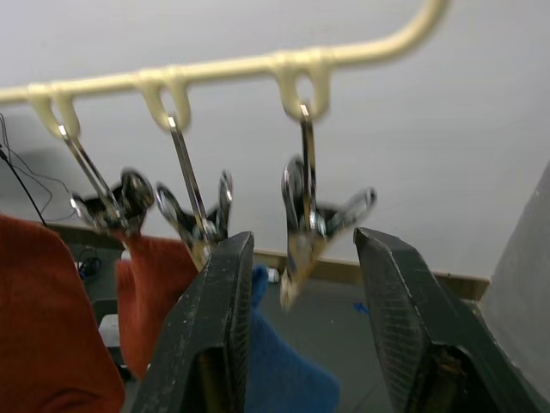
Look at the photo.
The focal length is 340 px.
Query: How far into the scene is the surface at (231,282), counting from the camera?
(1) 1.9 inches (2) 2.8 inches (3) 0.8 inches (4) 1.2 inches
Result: (2)
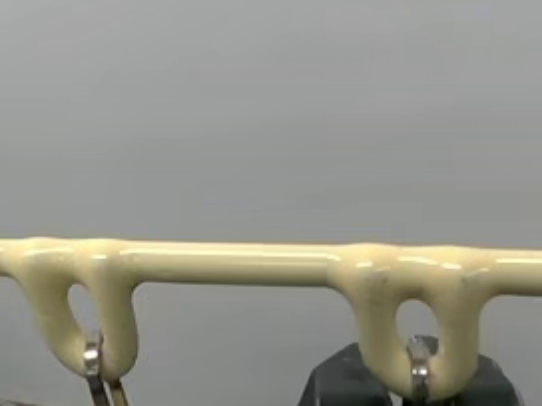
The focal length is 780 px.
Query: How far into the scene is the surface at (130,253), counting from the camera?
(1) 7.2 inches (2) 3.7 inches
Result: (2)
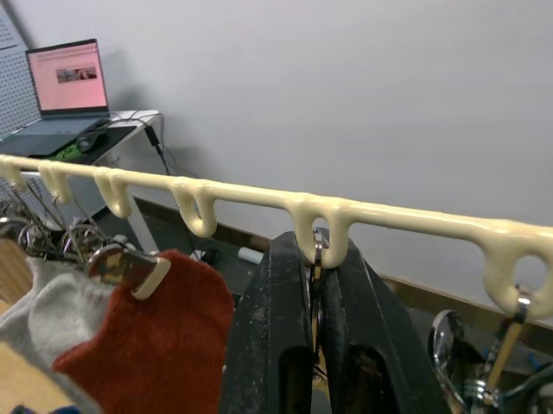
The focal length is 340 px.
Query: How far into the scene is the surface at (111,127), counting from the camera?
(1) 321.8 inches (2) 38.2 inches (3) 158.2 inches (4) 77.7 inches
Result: (2)
